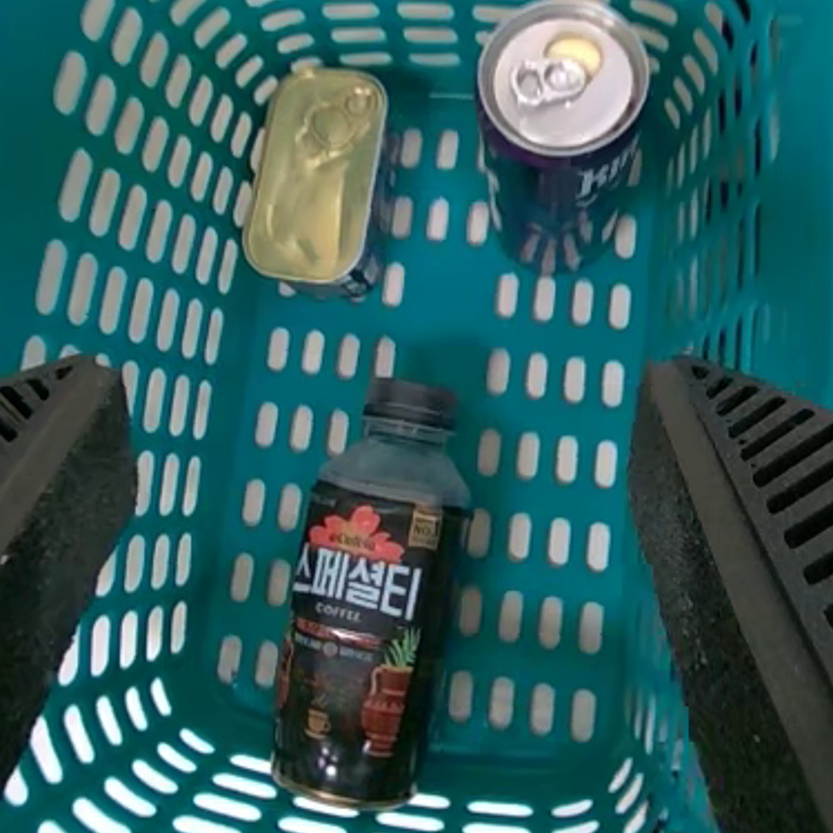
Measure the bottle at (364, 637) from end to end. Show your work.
Real size ≈ 16.2 cm
Edges: (336, 803), (409, 383)
Apparent size = sqrt((409 - 336)^2 + (803 - 383)^2) = 426 px
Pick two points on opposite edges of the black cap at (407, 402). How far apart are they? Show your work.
Real size ≈ 3.7 cm
Edges: (369, 396), (455, 410)
Apparent size = sqrt((455 - 369)^2 + (410 - 396)^2) = 87 px
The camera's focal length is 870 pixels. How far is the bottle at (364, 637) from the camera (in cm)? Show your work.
Depth = focal length * real size / apparent size = 870 * 16.2 / 426 = 33.1 cm
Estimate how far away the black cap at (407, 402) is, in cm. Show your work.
Depth = focal length * real size / apparent size = 870 * 3.7 / 87 = 37.0 cm
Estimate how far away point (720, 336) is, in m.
0.299
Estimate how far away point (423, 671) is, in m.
0.338
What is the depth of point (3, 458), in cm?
9.5
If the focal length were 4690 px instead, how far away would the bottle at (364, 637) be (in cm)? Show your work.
Depth = focal length * real size / apparent size = 4690 * 16.2 / 426 = 178.4 cm
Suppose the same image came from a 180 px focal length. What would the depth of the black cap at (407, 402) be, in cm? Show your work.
Depth = focal length * real size / apparent size = 180 * 3.7 / 87 = 7.7 cm
